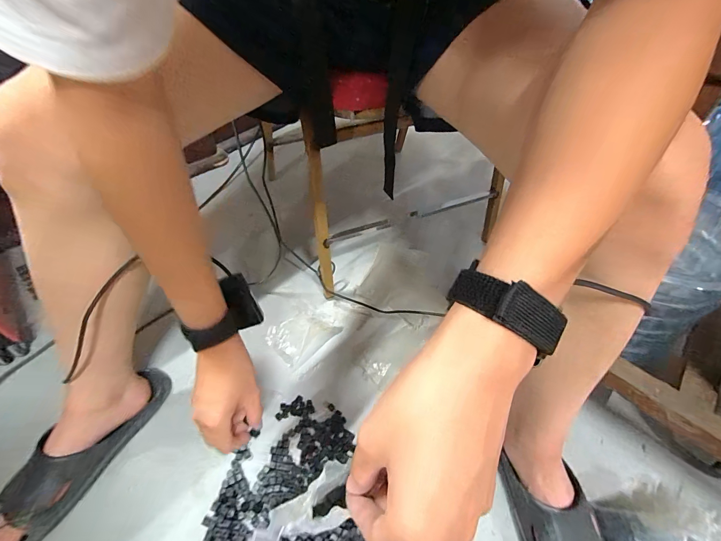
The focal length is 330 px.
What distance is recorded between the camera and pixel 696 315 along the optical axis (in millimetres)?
482

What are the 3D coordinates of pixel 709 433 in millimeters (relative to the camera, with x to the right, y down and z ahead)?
(440, 206, 419)

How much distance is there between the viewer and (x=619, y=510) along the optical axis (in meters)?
0.483

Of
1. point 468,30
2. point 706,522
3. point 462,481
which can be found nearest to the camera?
point 462,481

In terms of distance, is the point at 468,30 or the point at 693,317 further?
the point at 693,317

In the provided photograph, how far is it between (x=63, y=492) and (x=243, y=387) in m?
0.338

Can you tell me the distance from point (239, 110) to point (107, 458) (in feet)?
1.823

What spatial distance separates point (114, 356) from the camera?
0.471m

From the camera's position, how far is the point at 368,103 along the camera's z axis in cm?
45.8

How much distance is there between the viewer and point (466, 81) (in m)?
0.334

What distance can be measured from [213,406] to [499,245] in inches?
13.46

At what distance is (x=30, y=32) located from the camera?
0.195 metres

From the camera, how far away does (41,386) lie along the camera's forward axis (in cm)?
59.6

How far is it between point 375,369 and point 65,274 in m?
0.470

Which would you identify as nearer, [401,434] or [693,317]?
[401,434]

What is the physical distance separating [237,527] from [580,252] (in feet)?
1.806

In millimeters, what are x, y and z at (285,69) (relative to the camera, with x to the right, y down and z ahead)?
(-92, -248, 410)

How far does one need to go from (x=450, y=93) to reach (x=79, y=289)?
48.3cm

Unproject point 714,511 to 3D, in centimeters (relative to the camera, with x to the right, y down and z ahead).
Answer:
(48.8, 33.2, 45.8)

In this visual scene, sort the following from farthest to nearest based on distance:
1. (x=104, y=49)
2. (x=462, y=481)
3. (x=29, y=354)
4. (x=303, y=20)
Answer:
1. (x=29, y=354)
2. (x=303, y=20)
3. (x=104, y=49)
4. (x=462, y=481)

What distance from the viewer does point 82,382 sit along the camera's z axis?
463 mm

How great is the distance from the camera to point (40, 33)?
194 millimetres

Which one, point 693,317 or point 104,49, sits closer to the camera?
point 104,49
